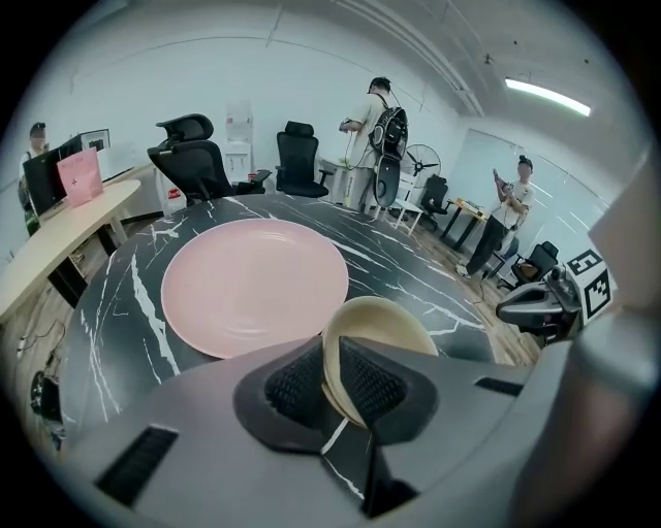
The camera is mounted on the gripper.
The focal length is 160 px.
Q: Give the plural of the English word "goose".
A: Geese
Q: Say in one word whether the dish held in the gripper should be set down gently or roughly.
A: Gently
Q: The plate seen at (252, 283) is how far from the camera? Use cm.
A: 20.4cm
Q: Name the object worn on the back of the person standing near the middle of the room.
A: A backpack
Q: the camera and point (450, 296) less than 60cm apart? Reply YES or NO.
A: YES
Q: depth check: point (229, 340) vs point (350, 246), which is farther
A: point (350, 246)
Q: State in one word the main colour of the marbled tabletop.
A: Black
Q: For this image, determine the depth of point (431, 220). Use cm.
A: 300.6cm
